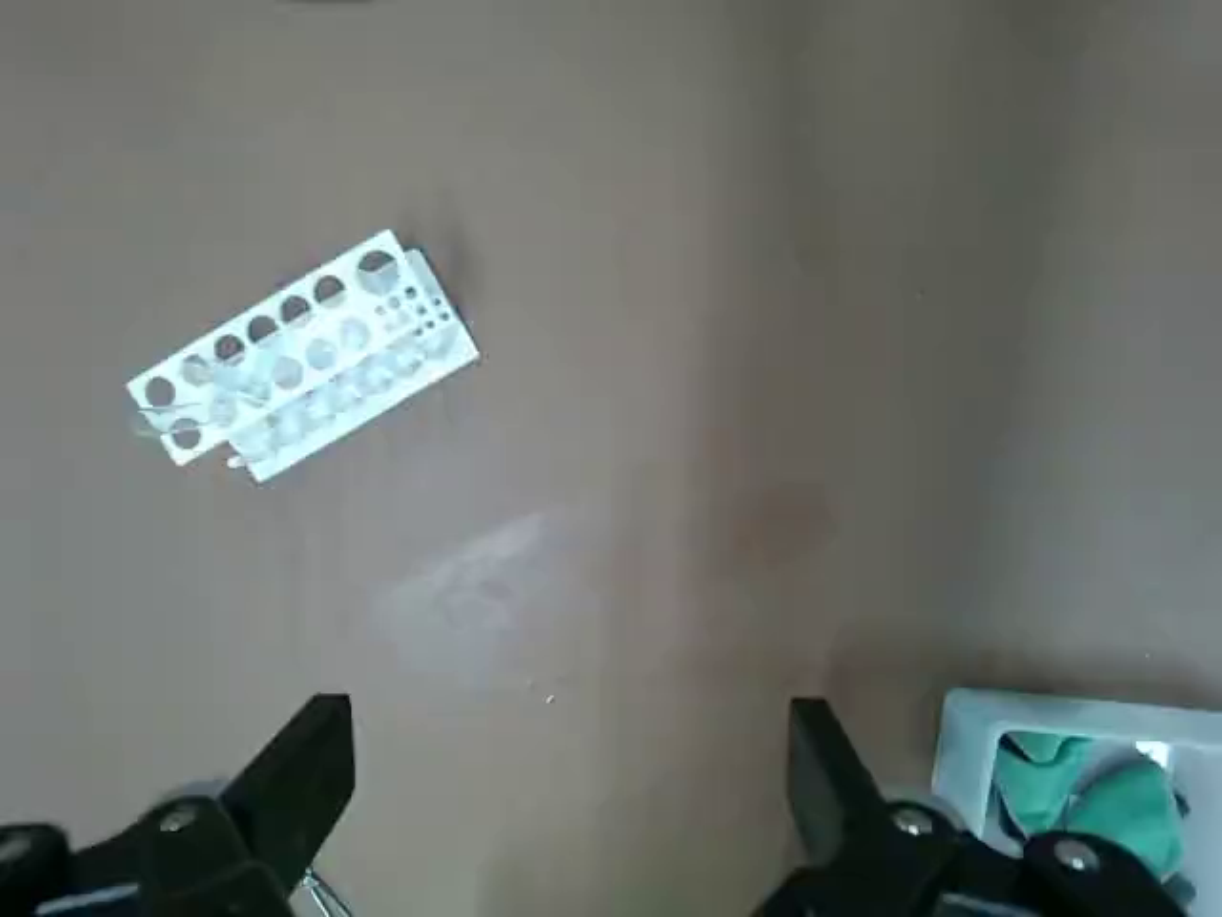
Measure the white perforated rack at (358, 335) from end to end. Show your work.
Physical span ≈ 23.8 cm
Edges: (165, 447), (440, 289)
Span in the image = √((440 − 165)² + (447 − 289)²) = 317 px
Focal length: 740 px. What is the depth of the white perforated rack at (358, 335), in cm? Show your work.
Distance from the camera = focal length × physical span / span in the image = 740 × 23.8 / 317 = 55.6 cm
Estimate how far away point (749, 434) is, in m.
0.635
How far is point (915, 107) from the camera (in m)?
0.601
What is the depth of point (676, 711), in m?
0.669
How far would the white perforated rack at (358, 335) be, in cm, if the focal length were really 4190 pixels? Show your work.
Distance from the camera = focal length × physical span / span in the image = 4190 × 23.8 / 317 = 314.6 cm
